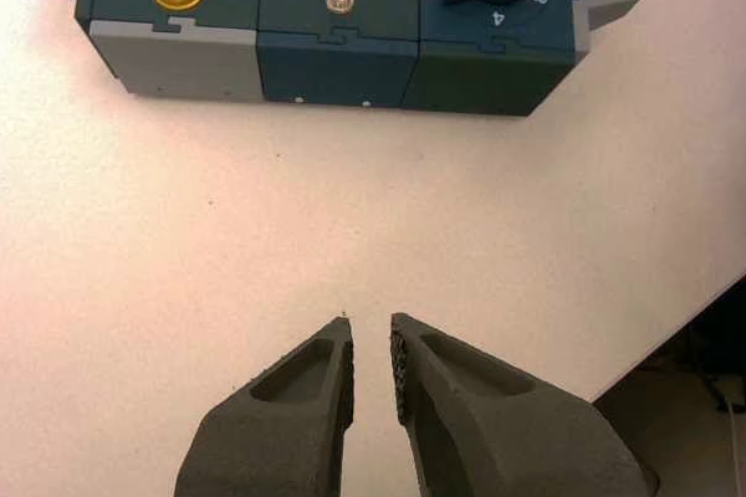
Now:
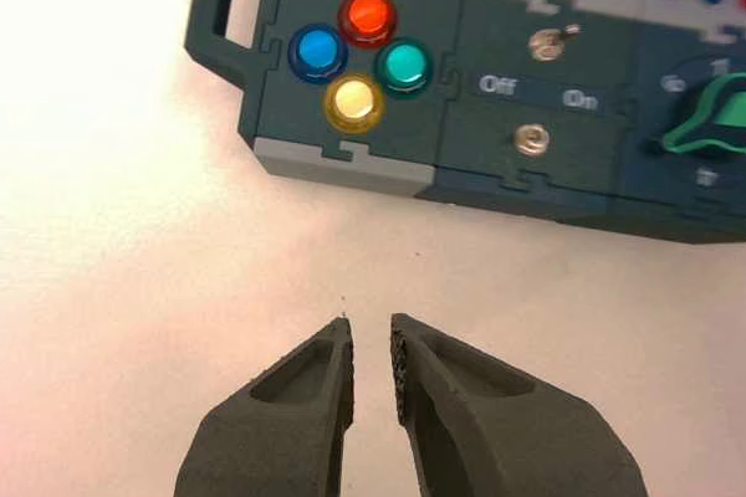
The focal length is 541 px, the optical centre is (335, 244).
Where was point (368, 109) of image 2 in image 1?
out of view
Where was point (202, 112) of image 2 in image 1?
[66, 52]
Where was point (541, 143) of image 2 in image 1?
[347, 2]
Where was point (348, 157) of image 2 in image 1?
[177, 29]
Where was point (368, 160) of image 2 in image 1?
[195, 31]
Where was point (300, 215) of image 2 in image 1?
[164, 132]
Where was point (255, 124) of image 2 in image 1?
[90, 10]
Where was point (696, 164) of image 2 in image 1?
[486, 10]
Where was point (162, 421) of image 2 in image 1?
[34, 344]
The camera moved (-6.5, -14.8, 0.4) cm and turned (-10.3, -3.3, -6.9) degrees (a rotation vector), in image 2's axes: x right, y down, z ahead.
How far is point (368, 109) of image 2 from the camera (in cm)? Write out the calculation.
Same point in image 1: out of view, so can't triangulate
Estimated depth ~ 28.6 cm
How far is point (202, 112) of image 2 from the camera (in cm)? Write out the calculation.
Same point in image 1: (66, 52)
Lens distortion: small
Corrected for the turn = (66, 52) rotated by (10.3, 3.3, 6.9) degrees = (114, -91)
Shift in y = -91 - 112 = -203 px
Pixels from centre = -91 - 244 = -335 px
Depth = (focal length * move down - pixels from centre * move ahead) / shift = (541 * (-14.8) - (-335) * 0.4) / (-203) = (-8006.8 - (-134)) / (-203) = -7872.8 / (-203) = 38.8 cm
